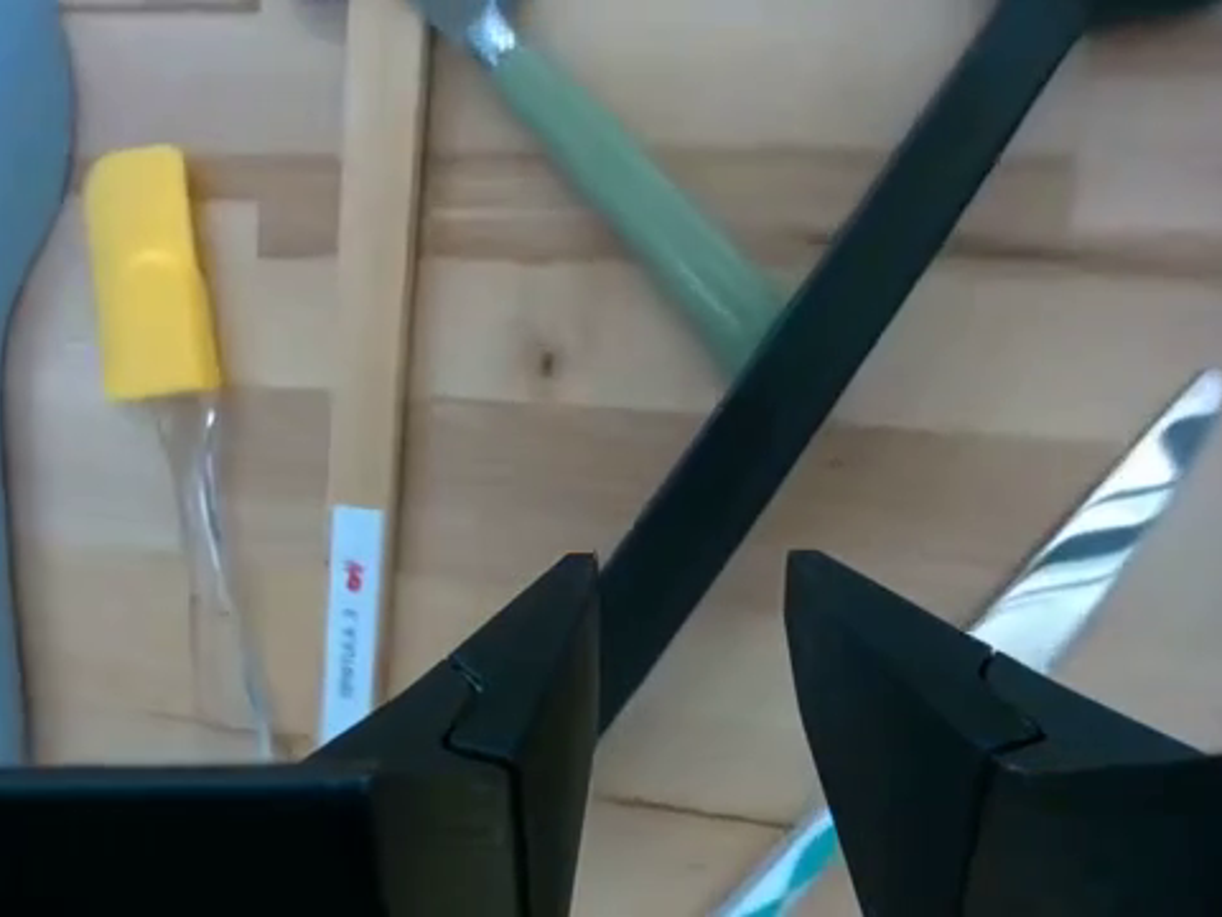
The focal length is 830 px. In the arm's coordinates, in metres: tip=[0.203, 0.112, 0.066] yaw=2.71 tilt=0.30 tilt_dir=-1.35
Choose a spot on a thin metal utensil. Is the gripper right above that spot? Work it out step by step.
Thin metal utensil: pixel (1037, 615)
Going straight down, the gripper lands at: (739, 503)
Error right in the picture ≈ 0.064 m
Error up in the picture ≈ -0.024 m
Picture right, in the arm's axes = (cos(yaw), sin(yaw)) = (cos(2.71), sin(2.71)) = (-0.908, 0.418)
Picture up, in the arm's axes = (-sin(yaw), cos(yaw)) = (-0.418, -0.908)
Move = error right × picture right + error up × picture up = 0.064 × (-0.908, 0.418) + (-0.024) × (-0.418, -0.908) = (-0.048, 0.049) m
Target = tip + move = (0.203, 0.112) + (-0.048, 0.049) = (0.155, 0.161) m
Distance to move = √((-0.048)² + 0.049²) = 0.069 m
Lined up (within 0.02 m)? 0.069 ≥ 0.02, so no
